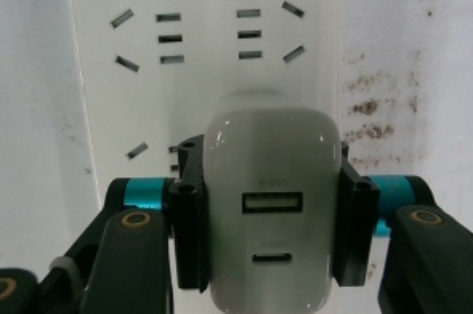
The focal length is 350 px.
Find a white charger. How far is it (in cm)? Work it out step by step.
Position in the image: (271, 154)
Opposite edges: (209, 205), (335, 205)
Span in pixels = 335 − 209 = 126 px
Physical span ≈ 3.2 cm
Depth = focal length × physical span ÷ span in pixels = 350 × 3.2 ÷ 126 = 8.9 cm
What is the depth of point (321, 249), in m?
0.090
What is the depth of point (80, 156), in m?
0.145
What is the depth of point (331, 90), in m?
0.117
